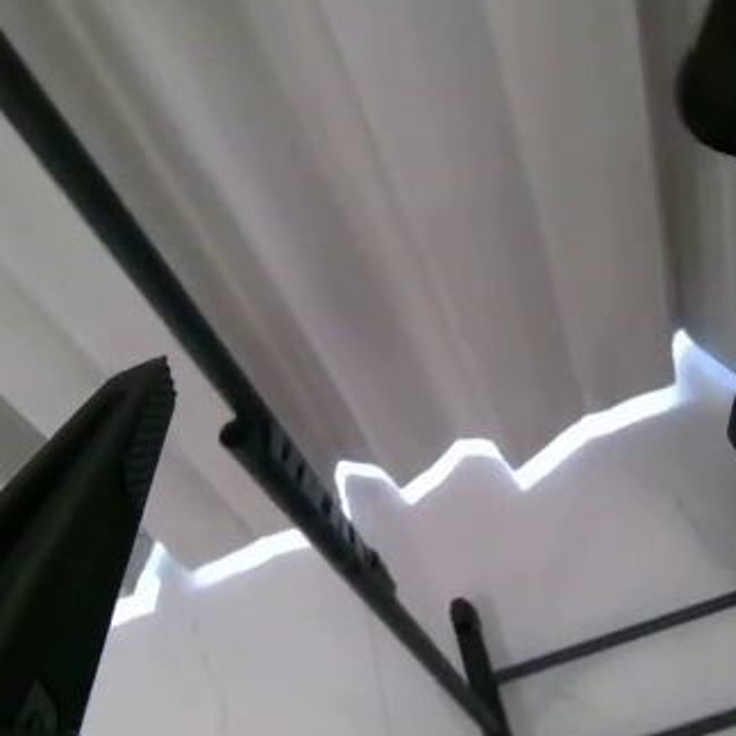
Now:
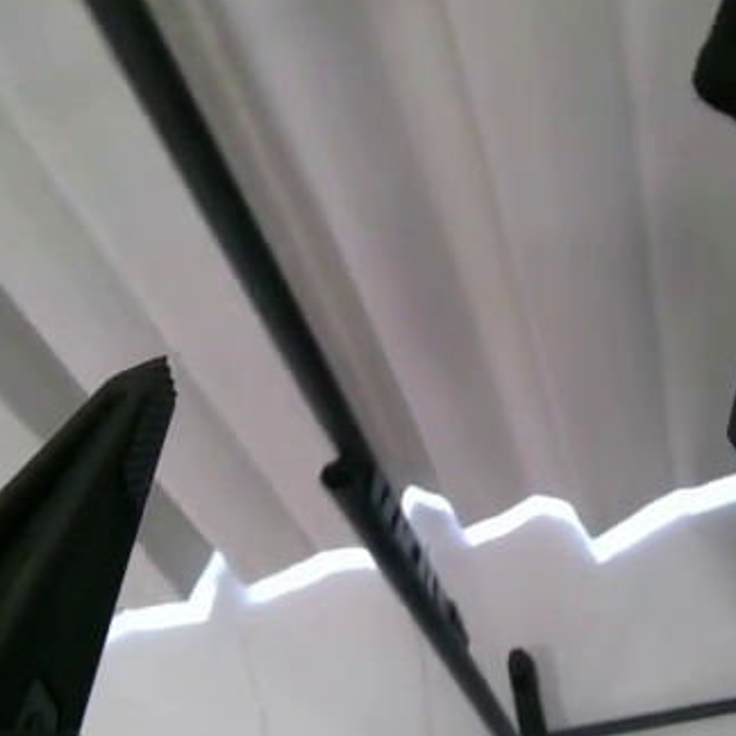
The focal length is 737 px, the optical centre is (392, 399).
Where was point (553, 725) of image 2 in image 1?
[497, 665]
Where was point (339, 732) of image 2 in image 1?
[297, 701]
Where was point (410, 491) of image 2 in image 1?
[341, 465]
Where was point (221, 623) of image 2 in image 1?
[169, 612]
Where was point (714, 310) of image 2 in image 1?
[605, 253]
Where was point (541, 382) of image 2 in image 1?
[452, 340]
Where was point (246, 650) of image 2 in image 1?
[198, 637]
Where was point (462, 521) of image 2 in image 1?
[398, 483]
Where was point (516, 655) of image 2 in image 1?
[457, 604]
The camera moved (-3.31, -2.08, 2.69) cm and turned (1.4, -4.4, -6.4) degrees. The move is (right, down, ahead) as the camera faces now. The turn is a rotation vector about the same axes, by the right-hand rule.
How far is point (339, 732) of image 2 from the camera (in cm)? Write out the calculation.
In image 1: (297, 701)
Lens distortion: small
Corrected for the turn = (297, 701) rotated by (-1.4, 4.4, 6.4) degrees = (319, 710)
Shift in y = 710 - 732 = -22 px
Pixels from centre = 710 - 399 = 311 px
Depth = (focal length · move down - pixels from centre · move ahead) / shift = (737 · (-2.08) - 311 · 2.69) / (-22) = (-1532.96 - 836.59) / (-22) = -2369.55 / (-22) = 107.7 cm
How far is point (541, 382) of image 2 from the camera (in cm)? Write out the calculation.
In image 1: (452, 340)
Lens distortion: small
Corrected for the turn = (452, 340) rotated by (-1.4, 4.4, 6.4) degrees = (514, 368)
Shift in x = 514 - 541 = -27 px
Pixels from centre = 514 - 392 = 122 px
Depth = (focal length · move right - pixels from centre · move ahead) / shift = (737 · (-3.31) - 122 · 2.69) / (-27) = (-2439.47 - 328.18) / (-27) = -2767.65 / (-27) = 102.5 cm
